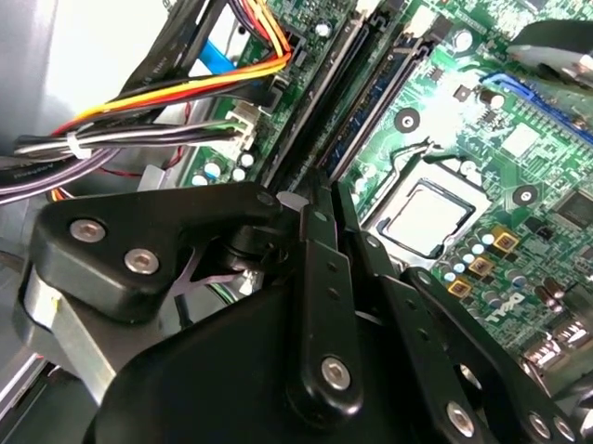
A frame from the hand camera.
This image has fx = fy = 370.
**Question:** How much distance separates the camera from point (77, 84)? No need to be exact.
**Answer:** In camera coordinates, point (77, 84) has a depth of 19 cm.

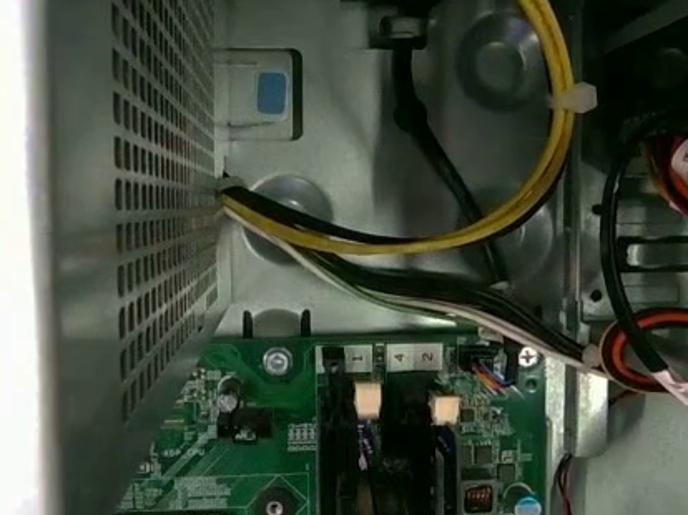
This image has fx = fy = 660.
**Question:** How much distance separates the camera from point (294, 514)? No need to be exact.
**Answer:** In camera coordinates, point (294, 514) has a depth of 19 cm.

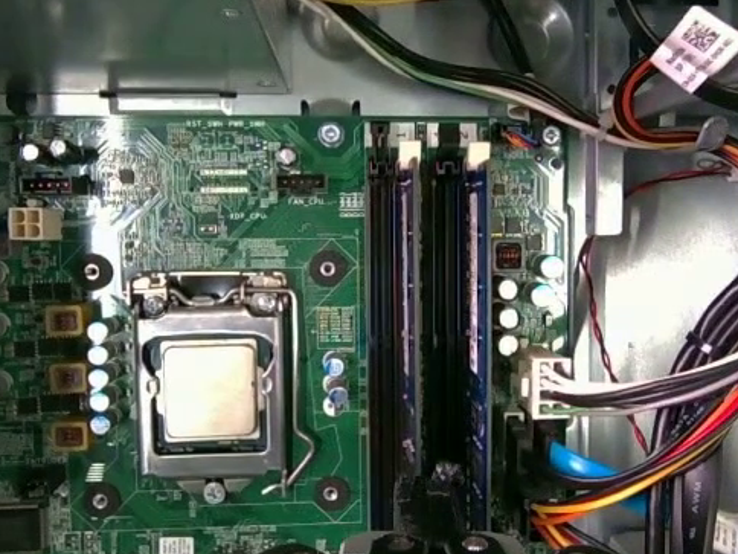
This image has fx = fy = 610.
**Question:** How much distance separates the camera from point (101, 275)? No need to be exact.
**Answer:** In camera coordinates, point (101, 275) has a depth of 20 cm.

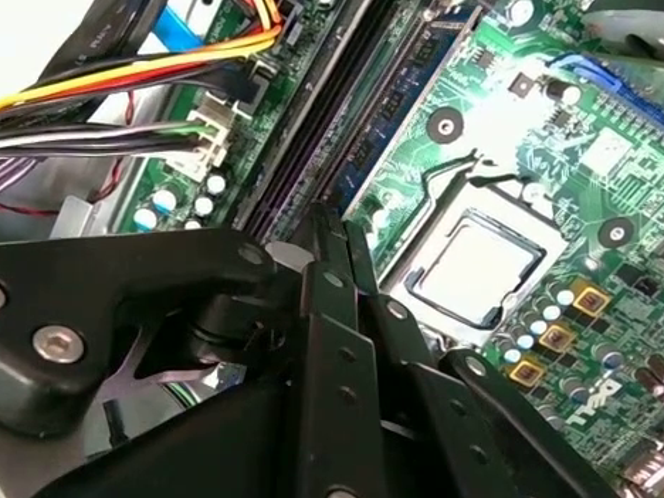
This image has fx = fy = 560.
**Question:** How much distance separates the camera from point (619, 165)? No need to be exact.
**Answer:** In camera coordinates, point (619, 165) has a depth of 20 cm.

